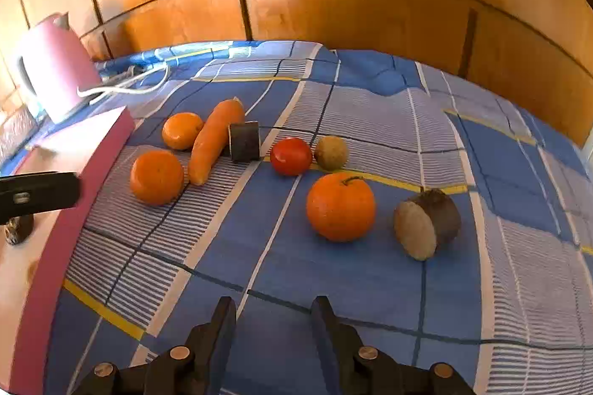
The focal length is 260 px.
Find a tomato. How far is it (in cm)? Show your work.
Location: (291, 156)
Edges: (269, 156), (312, 156)
Size in pixels = 312 - 269 = 43 px
True size ~ 3.1 cm
Depth = focal length * true size / size in pixels = 260 * 3.1 / 43 = 18.7 cm
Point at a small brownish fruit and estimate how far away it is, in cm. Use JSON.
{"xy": [331, 152], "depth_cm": 17.5}
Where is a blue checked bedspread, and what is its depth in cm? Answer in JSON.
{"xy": [363, 277], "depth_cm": 13.4}
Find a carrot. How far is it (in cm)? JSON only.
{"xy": [213, 140], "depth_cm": 19.6}
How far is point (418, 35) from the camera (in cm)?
28.1
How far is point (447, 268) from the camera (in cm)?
12.8
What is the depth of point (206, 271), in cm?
14.4
